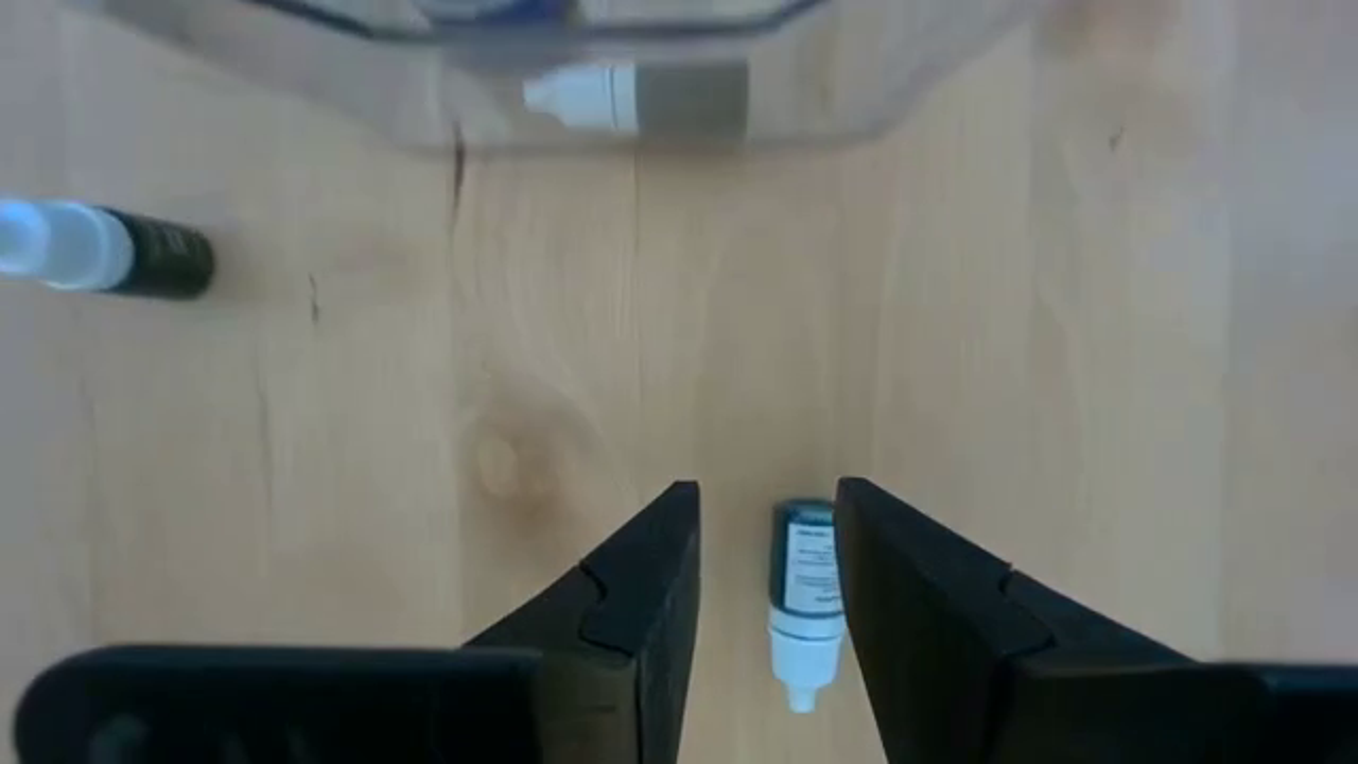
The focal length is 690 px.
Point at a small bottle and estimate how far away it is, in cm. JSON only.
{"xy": [81, 247], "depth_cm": 13.6}
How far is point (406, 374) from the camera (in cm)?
17.0
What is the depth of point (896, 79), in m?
0.166
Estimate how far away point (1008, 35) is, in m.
0.165
